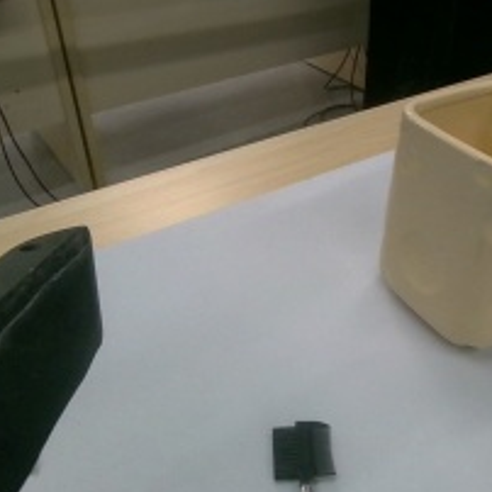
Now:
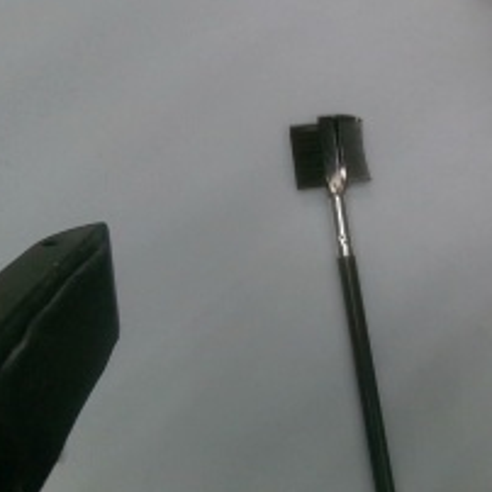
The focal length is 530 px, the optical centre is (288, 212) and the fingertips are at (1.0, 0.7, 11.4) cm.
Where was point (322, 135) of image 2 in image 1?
[298, 435]
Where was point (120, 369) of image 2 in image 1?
out of view
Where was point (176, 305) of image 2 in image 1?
out of view
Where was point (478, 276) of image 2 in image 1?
out of view
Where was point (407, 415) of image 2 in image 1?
out of view
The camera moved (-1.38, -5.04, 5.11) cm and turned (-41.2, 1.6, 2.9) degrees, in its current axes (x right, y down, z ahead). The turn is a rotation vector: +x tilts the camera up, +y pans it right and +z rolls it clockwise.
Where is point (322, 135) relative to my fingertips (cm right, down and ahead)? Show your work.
Match in image 1: (298, 435)
Lens distortion: small
Without the rotation = (298, 435) rotated by (41.2, -1.6, -2.9) degrees = (284, 36)
Shift in y = 36 − 135 = -99 px
Pixels from centre = 36 − 212 = -176 px
Depth = (focal length × move down − pixels from centre × move ahead) / shift = (530 × (-5.04) − (-176) × 5.11) / (-99) = (-2671.2 − (-899.36)) / (-99) = -1771.84 / (-99) = 17.9 cm
Right of the camera = (x − centre x) × depth / focal length = (322 − 288) × 17.9 / 530 = 1.1 cm
Down from the camera = (y − centre y) × depth / focal length = (135 − 212) × 17.9 / 530 = -2.6 cm
Offset = (right, down, depth) − fingertips = (1.1, -2.6, 17.9) − (1.0, 0.7, 11.4) = (0.1, -3.3, 6.5) cm
Between the fingers? no
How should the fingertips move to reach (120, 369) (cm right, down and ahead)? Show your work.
Match in image 1: out of view, so can't triangulate
Estimated depth ≈ 16.8 cm
Right of the camera = (x − centre x) × depth / focal length = (120 − 288) × 16.8 / 530 = -5.3 cm
Down from the camera = (y − centre y) × depth / focal length = (369 − 212) × 16.8 / 530 = 5.0 cm
Offset = (right, down, depth) − fingertips = (-5.3, 5.0, 16.8) − (1.0, 0.7, 11.4) = (-6.3, 4.3, 5.4) cm
Between the fingers? no
